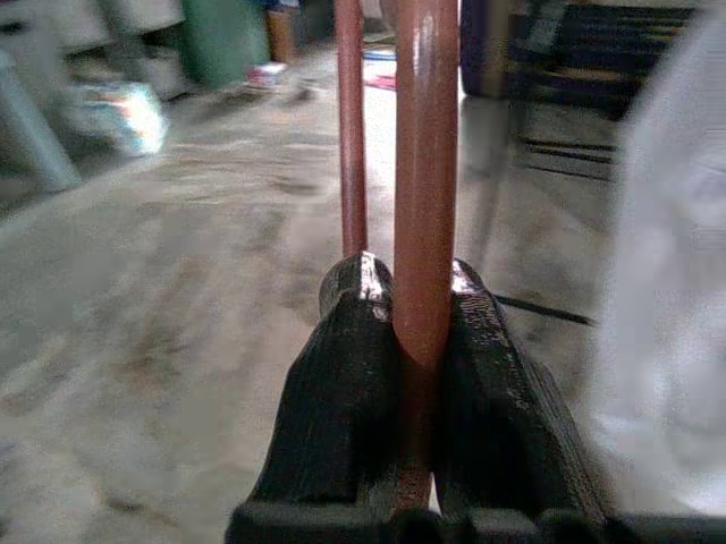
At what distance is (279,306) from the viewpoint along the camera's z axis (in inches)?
42.68

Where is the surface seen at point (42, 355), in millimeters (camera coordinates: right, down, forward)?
(-706, 190, 1012)

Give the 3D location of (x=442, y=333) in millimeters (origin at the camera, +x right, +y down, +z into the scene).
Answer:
(11, 9, 66)

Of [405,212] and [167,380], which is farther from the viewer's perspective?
[167,380]

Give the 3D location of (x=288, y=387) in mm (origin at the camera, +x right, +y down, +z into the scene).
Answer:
(-10, 15, 60)

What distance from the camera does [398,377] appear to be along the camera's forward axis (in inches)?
2.52

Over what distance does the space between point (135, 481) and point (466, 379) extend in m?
0.944

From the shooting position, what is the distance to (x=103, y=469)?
0.836 meters

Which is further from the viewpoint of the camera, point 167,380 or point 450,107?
point 167,380

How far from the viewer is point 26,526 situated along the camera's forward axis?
793 millimetres

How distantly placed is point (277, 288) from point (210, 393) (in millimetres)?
308

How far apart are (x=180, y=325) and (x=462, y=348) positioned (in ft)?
3.574

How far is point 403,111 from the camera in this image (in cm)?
6.2

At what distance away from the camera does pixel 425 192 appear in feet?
0.199

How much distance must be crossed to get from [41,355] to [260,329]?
48.0 cm

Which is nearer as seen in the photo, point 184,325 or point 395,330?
point 395,330

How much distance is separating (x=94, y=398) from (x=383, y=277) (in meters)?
1.040

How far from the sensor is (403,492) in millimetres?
68

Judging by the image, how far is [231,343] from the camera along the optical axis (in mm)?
1008

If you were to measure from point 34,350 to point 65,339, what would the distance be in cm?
6.3

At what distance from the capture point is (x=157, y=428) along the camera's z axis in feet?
2.872
